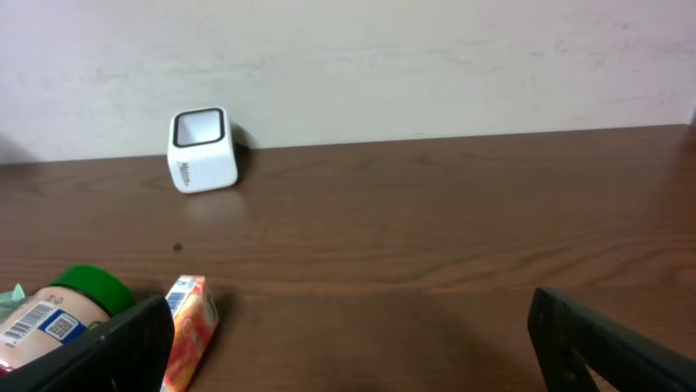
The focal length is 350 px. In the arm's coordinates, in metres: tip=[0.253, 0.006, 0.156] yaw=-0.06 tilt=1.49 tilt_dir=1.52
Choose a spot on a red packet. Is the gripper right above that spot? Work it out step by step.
Red packet: pixel (189, 298)
Spot straight below the gripper: below the image
Offset right in the image: about -0.123 m
Offset up in the image: about 0.120 m
Image right, in the arm's axes = (cos(yaw), sin(yaw)) = (cos(-0.06), sin(-0.06)) = (0.998, -0.060)
Image up, in the arm's axes = (-sin(yaw), cos(yaw)) = (0.060, 0.998)
Move = offset right * image right + offset up * image up = -0.123 * (0.998, -0.060) + 0.120 * (0.060, 0.998) = (-0.116, 0.127) m
Goal = tip + move = (0.253, 0.006) + (-0.116, 0.127) = (0.137, 0.133) m
Length of the move = sqrt((-0.116)^2 + 0.127^2) = 0.172 m
Lined up (within 0.02 m)? 0.172 >= 0.02, so no
